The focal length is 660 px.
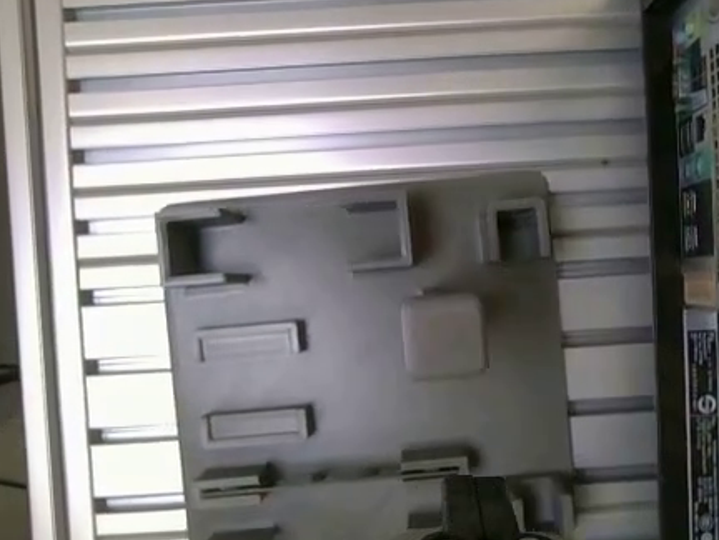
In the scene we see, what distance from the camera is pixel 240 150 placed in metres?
0.382

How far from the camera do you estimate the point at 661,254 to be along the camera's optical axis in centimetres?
34.1

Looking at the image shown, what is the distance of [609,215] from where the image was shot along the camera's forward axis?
360 millimetres

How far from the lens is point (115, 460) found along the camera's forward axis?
38.4 centimetres

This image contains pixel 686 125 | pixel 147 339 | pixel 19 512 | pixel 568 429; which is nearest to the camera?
pixel 686 125

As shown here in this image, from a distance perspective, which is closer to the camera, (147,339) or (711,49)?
(711,49)

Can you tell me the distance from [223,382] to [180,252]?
7.6 centimetres

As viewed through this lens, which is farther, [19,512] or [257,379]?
[19,512]

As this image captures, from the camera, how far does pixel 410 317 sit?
226mm

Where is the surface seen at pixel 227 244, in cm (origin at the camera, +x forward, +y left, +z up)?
(37.4, 7.3, 1.4)

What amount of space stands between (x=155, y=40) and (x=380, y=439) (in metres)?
0.259

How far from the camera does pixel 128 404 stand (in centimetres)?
38.4

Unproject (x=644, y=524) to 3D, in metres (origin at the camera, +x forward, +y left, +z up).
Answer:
(0.352, -0.162, -0.145)

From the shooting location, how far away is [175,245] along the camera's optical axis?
13.72 inches

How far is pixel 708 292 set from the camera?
30.6 cm

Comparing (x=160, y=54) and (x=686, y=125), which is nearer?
(x=686, y=125)

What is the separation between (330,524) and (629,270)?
8.67 inches

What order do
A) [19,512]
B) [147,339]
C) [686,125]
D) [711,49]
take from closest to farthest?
[711,49] < [686,125] < [147,339] < [19,512]

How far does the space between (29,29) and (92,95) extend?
2.21 inches

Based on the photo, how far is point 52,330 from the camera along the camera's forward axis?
1.298 ft

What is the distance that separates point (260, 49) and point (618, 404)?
286 mm

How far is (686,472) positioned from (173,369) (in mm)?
288

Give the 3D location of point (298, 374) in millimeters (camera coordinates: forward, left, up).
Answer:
(366, 33, -58)
